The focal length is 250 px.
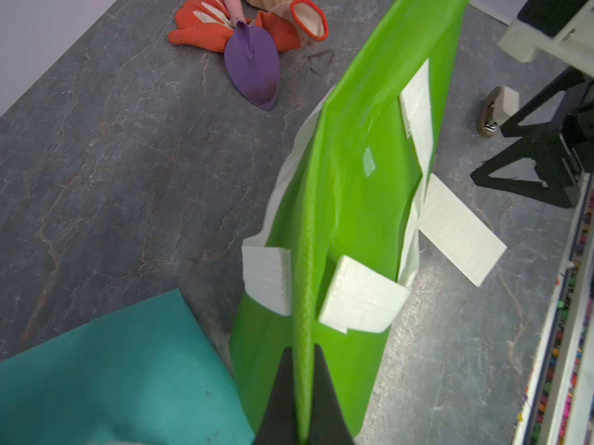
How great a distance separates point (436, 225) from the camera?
1.065 ft

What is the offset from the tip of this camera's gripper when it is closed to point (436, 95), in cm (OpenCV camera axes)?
(9.1, -12.7, 6.6)

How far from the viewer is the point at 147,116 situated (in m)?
0.322

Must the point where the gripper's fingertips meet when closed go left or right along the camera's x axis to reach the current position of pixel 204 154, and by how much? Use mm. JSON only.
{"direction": "left", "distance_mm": 118}

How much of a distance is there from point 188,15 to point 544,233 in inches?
21.83

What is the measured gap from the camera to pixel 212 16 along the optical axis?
0.335 meters

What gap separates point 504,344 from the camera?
0.302m

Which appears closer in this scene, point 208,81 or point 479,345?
point 479,345

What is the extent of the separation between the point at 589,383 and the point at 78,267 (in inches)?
24.18

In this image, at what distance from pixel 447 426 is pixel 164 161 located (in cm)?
43.8

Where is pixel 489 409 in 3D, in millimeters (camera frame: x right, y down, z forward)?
(218, 199, 286)

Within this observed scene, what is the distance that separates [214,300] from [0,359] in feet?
0.712

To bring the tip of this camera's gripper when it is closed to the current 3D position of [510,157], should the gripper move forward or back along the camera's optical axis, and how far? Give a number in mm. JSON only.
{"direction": "forward", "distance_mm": 103}

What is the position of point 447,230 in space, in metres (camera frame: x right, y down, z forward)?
(0.195, 0.010, 0.324)

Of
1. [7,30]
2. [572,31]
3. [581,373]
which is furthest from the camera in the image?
[581,373]

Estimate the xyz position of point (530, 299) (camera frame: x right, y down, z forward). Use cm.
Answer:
(29.3, 9.1, 31.6)

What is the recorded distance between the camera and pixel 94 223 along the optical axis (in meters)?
0.290

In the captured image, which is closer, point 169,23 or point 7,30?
point 7,30

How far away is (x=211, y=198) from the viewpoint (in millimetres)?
308

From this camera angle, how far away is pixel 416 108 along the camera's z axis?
0.493ft

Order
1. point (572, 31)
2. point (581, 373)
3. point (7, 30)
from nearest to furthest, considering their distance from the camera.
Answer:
point (572, 31) < point (7, 30) < point (581, 373)

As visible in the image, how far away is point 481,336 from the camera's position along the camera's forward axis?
302mm

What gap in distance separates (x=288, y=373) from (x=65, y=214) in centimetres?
34.4

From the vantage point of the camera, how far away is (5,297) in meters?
0.268

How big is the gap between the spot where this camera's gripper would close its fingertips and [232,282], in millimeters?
208

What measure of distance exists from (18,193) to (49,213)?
0.150ft
